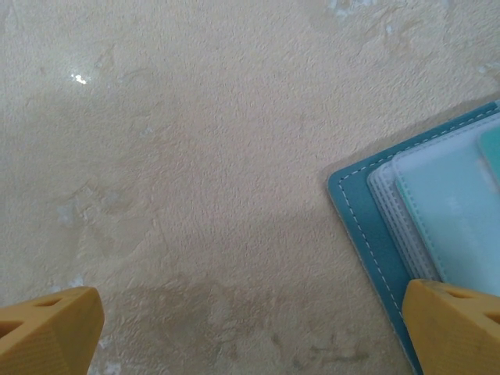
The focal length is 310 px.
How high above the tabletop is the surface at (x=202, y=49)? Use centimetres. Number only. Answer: 0.0
